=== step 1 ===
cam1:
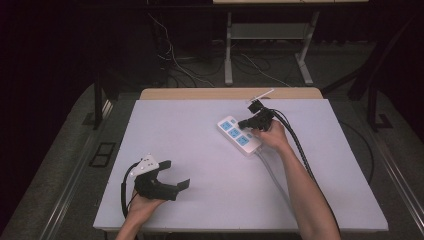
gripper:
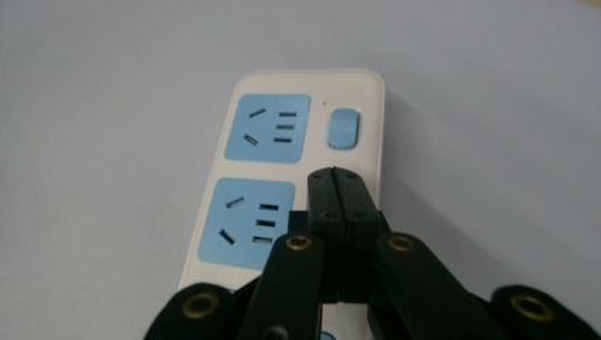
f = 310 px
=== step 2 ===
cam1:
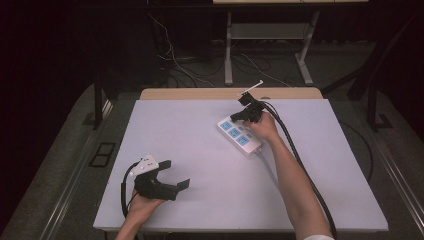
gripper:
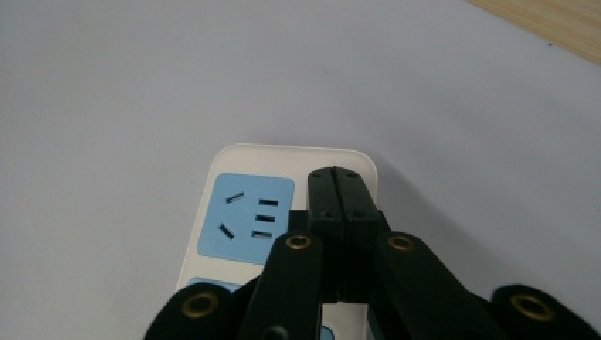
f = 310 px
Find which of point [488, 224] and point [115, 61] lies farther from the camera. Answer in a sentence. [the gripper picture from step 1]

It would be point [115, 61].

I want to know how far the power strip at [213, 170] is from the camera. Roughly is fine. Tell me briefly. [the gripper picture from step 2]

Estimated at 13 centimetres.

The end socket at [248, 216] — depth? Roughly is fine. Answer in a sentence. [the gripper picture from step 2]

It's roughly 12 centimetres from the lens.

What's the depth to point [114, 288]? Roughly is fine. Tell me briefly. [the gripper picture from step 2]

Maybe 15 centimetres.

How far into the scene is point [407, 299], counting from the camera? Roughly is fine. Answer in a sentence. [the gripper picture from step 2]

I'd estimate 5 centimetres.

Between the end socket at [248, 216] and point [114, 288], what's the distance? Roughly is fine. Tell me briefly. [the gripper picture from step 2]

Just about 9 centimetres.

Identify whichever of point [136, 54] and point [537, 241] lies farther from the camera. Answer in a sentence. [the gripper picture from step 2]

I'd go with point [136, 54].

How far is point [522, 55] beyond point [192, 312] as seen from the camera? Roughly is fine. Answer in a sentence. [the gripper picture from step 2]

The gap is 10 centimetres.

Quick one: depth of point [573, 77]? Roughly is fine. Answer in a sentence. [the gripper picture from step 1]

The depth is 14 centimetres.

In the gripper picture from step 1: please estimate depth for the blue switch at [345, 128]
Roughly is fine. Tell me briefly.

Around 13 centimetres.

